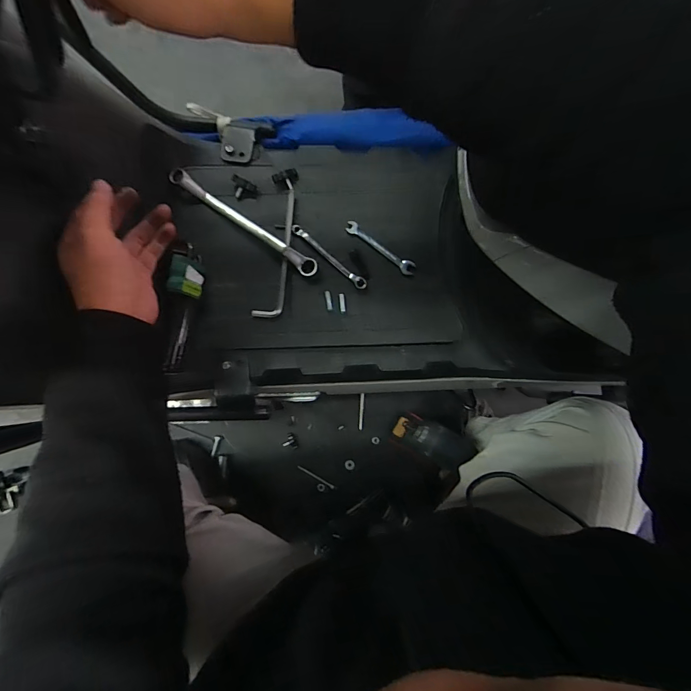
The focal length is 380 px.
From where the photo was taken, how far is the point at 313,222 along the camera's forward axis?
1.897ft

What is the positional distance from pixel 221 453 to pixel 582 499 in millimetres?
697

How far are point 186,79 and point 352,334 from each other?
0.833 m

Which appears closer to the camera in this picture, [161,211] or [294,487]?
[161,211]

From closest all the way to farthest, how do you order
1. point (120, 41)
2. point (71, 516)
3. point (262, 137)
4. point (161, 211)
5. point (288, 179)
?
1. point (71, 516)
2. point (161, 211)
3. point (288, 179)
4. point (262, 137)
5. point (120, 41)

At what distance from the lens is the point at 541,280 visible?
1.158 ft

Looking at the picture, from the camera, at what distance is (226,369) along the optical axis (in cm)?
54.3

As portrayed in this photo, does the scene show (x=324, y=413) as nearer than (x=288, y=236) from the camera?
No

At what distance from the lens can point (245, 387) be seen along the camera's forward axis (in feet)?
1.803

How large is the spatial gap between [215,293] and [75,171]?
0.215 metres

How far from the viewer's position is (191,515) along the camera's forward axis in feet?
1.401

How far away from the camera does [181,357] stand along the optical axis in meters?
0.531

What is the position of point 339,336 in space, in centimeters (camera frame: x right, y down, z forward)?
(-0.9, -1.3, 55.5)

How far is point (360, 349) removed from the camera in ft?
1.832

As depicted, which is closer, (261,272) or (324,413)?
(261,272)

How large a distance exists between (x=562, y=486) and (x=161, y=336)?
529mm

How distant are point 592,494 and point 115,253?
1.736 feet

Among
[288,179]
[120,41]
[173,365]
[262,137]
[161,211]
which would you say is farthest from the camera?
[120,41]

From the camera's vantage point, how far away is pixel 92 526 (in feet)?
0.898

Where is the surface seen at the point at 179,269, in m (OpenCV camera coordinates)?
(-0.226, -0.103, 0.516)

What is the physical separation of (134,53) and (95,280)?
0.866 meters

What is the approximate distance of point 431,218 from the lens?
0.556m

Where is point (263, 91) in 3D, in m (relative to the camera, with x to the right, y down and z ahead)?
(-0.206, -0.633, 0.943)
